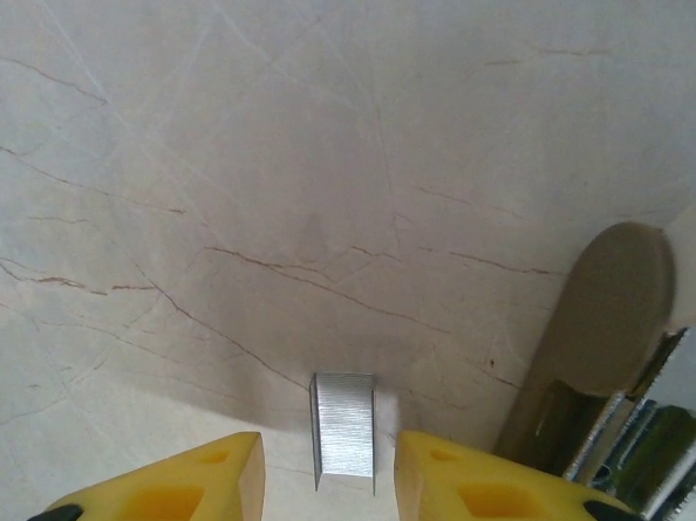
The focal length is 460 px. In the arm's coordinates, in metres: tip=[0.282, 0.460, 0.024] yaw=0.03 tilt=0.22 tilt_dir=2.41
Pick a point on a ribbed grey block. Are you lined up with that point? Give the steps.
Ribbed grey block: at (342, 397)
Going straight down, the gripper lands at: (332, 434)
Error right in the picture ≈ 0.002 m
Error up in the picture ≈ 0.009 m
Picture right, in the arm's axes = (cos(yaw), sin(yaw)) = (cos(0.03), sin(0.03)) = (1.000, 0.030)
Picture up, in the arm's axes = (-sin(yaw), cos(yaw)) = (-0.030, 1.000)
Move = error right × picture right + error up × picture up = 0.002 × (1.000, 0.030) + 0.009 × (-0.030, 1.000) = (0.002, 0.009) m
Target = tip + move = (0.282, 0.460) + (0.002, 0.009) = (0.284, 0.469) m
Length of the move = √(0.002² + 0.009²) = 0.009 m
Lined up (within 0.02 m)? 0.009 < 0.02, so yes
